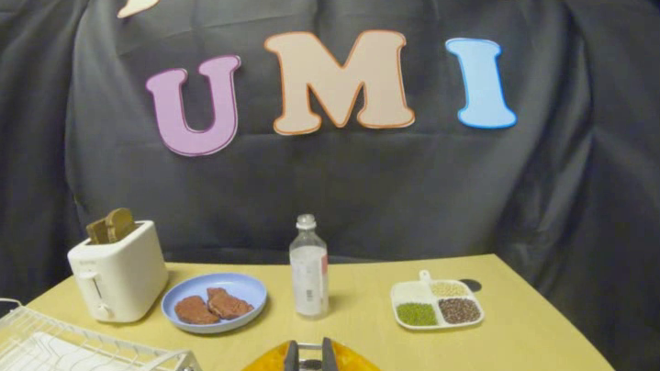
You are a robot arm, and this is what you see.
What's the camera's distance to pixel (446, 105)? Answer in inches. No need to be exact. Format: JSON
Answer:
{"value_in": 28}
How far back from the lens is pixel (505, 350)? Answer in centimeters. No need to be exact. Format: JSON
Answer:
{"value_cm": 31}
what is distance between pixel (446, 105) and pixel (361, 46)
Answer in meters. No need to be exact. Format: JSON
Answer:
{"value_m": 0.28}
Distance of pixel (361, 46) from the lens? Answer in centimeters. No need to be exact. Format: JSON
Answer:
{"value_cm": 70}
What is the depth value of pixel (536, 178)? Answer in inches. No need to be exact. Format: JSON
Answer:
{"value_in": 28}
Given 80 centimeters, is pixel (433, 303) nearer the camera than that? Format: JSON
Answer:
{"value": true}
